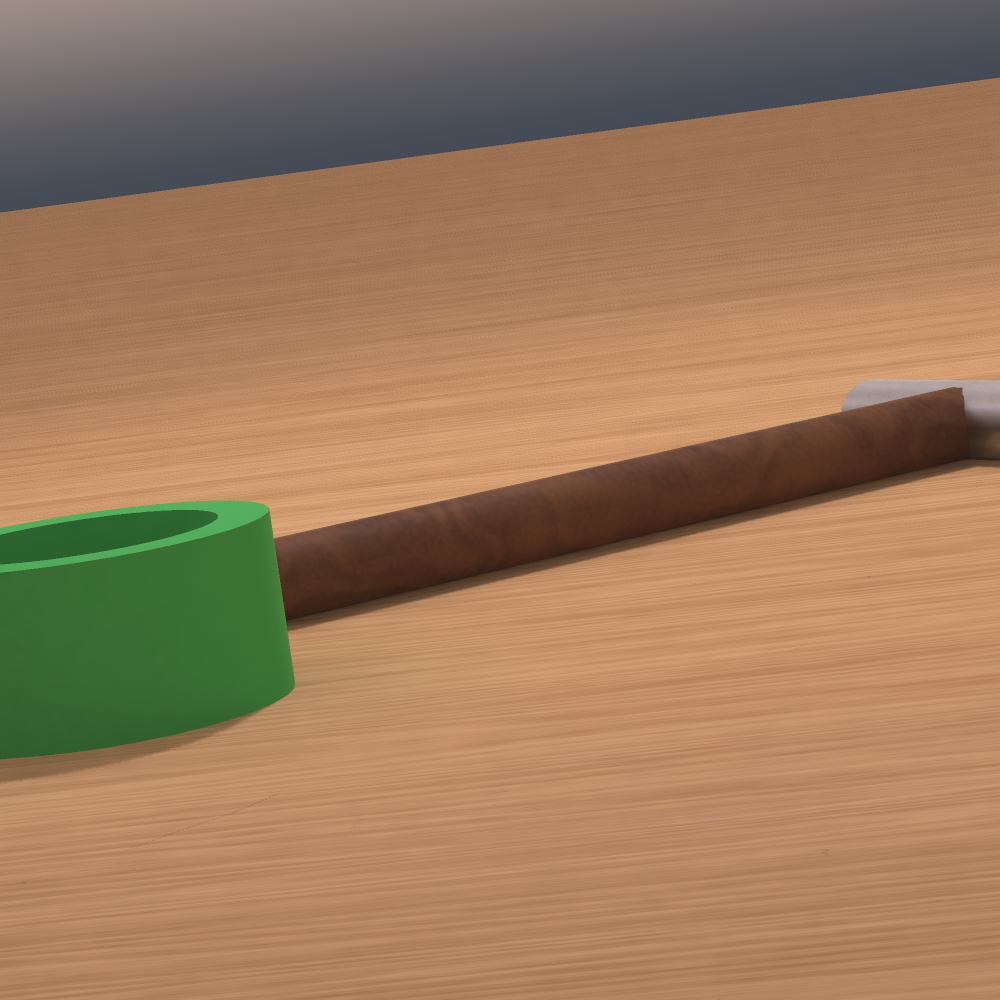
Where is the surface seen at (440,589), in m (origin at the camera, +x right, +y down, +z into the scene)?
(-0.018, 0.027, 1.063)

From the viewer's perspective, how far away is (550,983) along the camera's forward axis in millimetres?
606

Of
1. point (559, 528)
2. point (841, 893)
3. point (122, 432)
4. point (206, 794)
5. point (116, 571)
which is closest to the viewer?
point (841, 893)

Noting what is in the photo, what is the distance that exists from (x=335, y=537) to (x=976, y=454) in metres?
0.250

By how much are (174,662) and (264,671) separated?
0.031m

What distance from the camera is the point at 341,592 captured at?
103.8 cm

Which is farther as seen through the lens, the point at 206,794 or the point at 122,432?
the point at 122,432

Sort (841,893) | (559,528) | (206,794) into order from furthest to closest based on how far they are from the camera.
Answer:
(559,528) → (206,794) → (841,893)

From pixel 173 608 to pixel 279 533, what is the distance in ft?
1.174

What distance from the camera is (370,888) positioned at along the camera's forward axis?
2.276ft

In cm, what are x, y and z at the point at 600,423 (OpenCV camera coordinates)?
(4.2, -3.2, 144.4)

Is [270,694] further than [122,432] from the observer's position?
No

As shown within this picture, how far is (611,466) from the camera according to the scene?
1.099 metres

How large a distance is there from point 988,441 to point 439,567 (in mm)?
213

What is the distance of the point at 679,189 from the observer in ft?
10.707

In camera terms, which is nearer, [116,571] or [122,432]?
[116,571]

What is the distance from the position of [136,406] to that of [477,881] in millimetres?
1151

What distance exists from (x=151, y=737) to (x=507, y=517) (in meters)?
0.213

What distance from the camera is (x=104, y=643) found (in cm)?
87.9

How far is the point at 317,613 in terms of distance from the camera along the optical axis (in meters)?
1.043

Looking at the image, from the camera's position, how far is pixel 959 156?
10.347 feet

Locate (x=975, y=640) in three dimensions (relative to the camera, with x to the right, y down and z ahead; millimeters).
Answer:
(118, 35, 863)

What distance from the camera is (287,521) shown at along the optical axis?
4.173 feet
